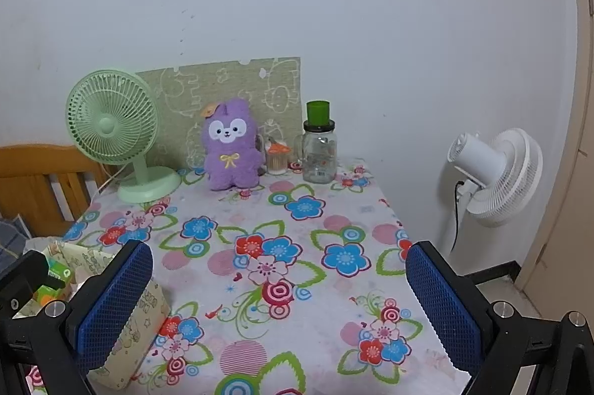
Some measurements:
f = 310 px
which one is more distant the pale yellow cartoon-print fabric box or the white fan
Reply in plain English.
The farther one is the white fan.

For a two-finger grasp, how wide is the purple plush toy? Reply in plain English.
Just about 128 millimeters.

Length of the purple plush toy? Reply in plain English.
Looks like 220 millimeters.

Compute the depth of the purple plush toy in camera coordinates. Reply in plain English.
Depth: 716 millimeters.

